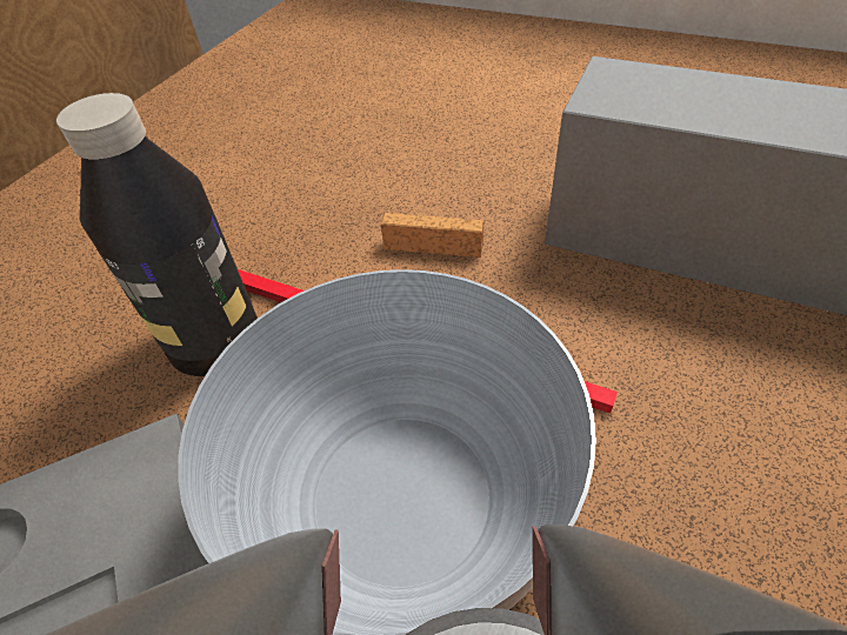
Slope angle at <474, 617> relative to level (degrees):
44
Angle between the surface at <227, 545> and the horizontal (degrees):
75
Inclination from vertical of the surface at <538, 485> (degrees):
37
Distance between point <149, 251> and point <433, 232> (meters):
0.17
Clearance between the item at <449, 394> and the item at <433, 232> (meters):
0.10
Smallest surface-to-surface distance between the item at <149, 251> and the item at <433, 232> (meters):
0.10
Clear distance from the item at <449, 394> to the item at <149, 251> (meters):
0.05
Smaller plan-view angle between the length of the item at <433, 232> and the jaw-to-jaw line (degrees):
11
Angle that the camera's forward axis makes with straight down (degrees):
41
